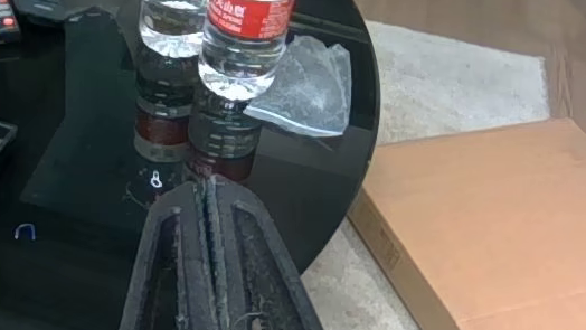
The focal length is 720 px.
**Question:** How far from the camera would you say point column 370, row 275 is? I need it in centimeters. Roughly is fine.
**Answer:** I'd say 110 cm.

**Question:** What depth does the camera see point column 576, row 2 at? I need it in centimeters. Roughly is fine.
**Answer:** I'd say 190 cm.

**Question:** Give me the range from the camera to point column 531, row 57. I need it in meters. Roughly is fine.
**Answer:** 1.68 m from the camera.

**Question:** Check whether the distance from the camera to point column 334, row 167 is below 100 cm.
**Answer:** yes

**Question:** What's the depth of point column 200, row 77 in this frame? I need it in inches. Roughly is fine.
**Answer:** Somewhere near 24 in.

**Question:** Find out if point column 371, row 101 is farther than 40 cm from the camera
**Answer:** yes

